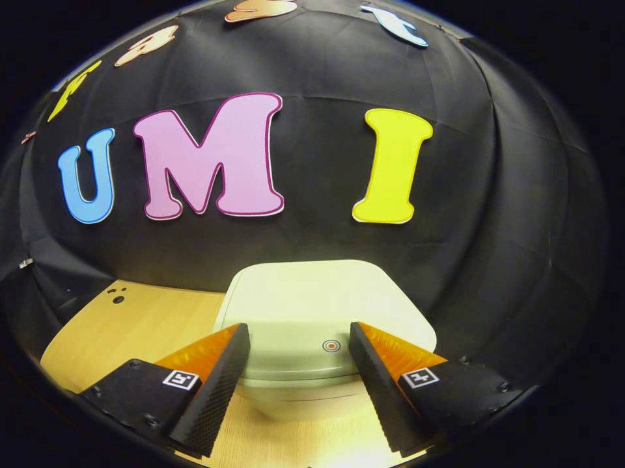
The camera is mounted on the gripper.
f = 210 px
The depth of pixel (233,306) is 194 mm.
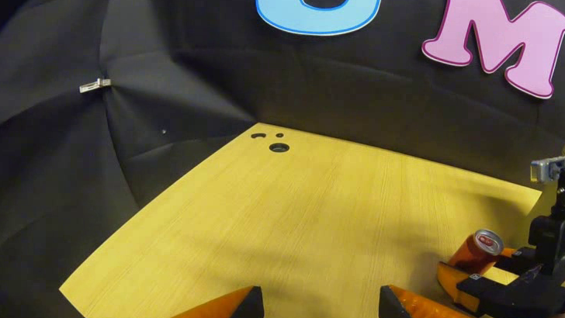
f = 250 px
The depth of pixel (493,167) is 529 mm.
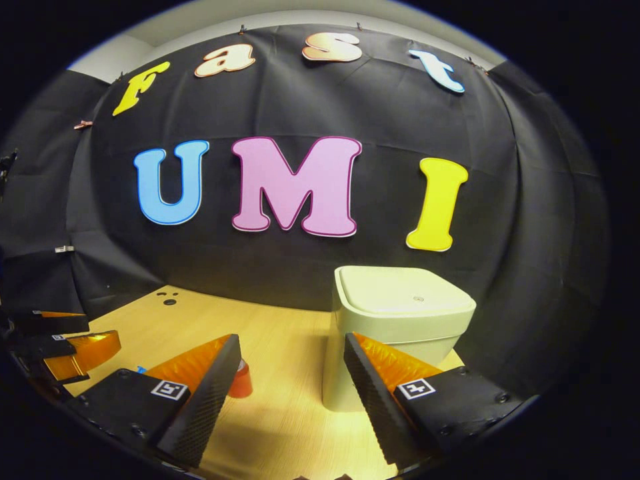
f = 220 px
The depth of pixel (224,183) is 571 mm.
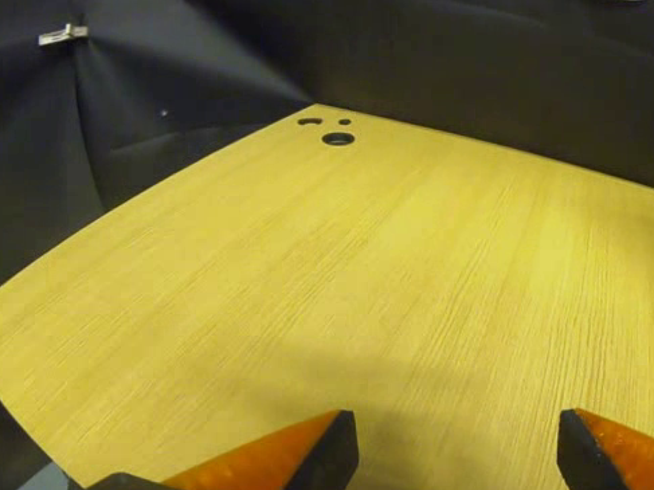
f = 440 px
The depth of pixel (138,38) is 685 mm.
